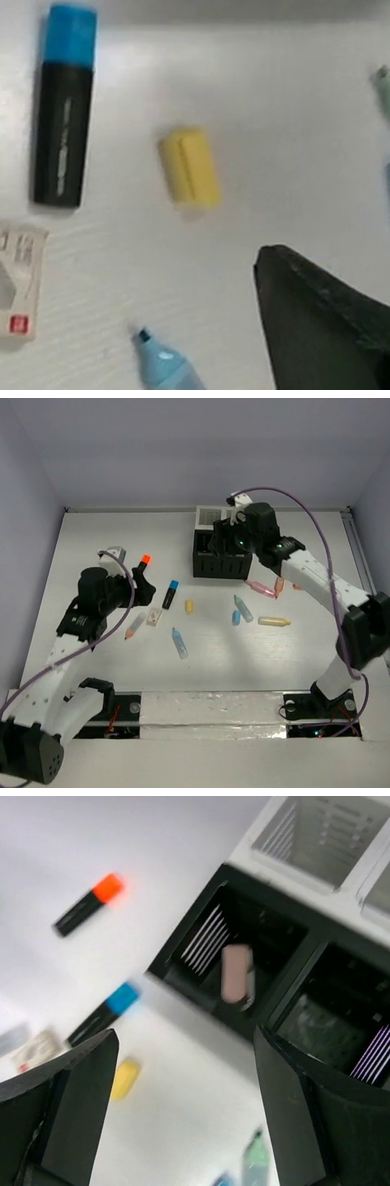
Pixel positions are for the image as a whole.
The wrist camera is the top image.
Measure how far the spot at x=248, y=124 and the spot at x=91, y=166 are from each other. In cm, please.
about 10.1 cm
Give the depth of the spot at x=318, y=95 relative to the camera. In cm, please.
about 41.1 cm
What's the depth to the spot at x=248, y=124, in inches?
about 15.1 in
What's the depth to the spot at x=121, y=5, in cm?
about 35.5 cm
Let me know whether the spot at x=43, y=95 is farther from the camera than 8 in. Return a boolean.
true
